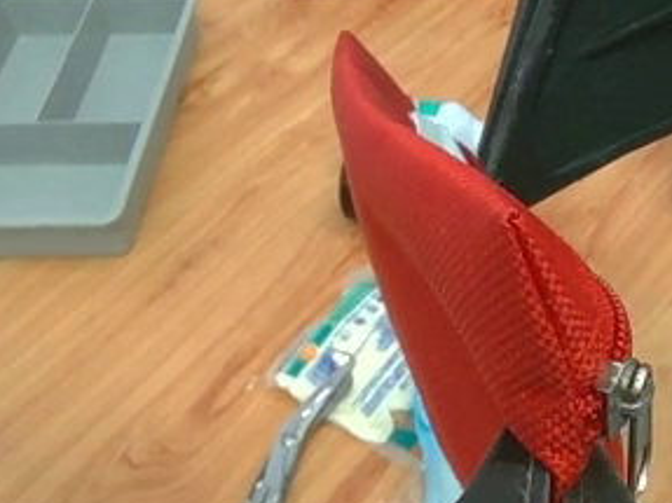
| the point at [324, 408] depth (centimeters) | 52 |
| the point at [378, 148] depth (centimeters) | 17 |
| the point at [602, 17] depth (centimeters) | 20 |
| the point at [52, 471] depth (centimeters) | 53 |
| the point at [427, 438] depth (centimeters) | 48 |
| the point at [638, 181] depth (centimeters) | 61 |
